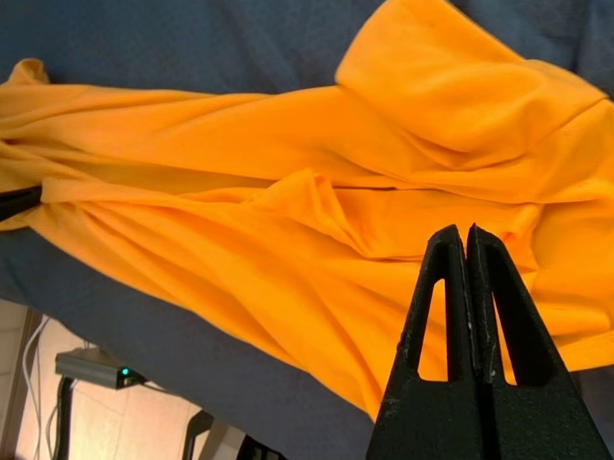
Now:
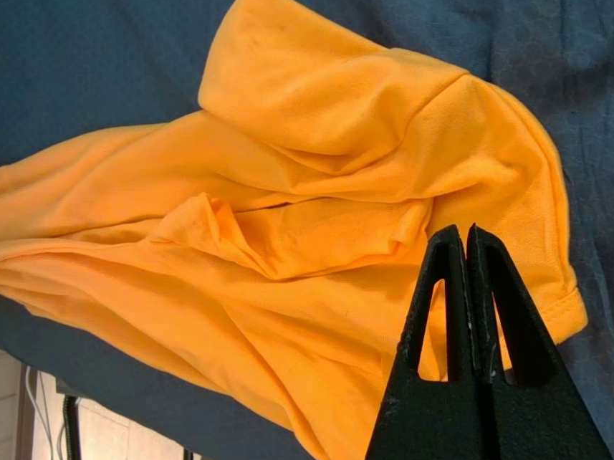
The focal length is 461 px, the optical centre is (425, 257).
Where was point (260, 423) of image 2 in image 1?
[313, 397]
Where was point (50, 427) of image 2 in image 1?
[41, 408]
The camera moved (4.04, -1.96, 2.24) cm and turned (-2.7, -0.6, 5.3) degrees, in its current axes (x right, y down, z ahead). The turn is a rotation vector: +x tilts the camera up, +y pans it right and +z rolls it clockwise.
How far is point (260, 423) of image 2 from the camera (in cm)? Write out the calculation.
Match in image 1: (313, 397)
Lens distortion: small
With the camera's turn undone = (313, 397) rotated by (2.7, 0.6, -5.3) degrees = (332, 383)
Shift in x = 332 − 260 = 72 px
Pixels from centre = 332 − 425 = -93 px
Depth = (focal length × move right − pixels from centre × move ahead) ÷ shift = (461 × 4.04 − (-93) × 2.24) ÷ 72 = (1862.44 − (-208.32)) ÷ 72 = 2070.76 ÷ 72 = 28.8 cm
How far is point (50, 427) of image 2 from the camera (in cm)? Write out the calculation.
Match in image 1: (41, 408)
Lens distortion: too large to triangulate
Estimated depth ≈ 128.8 cm
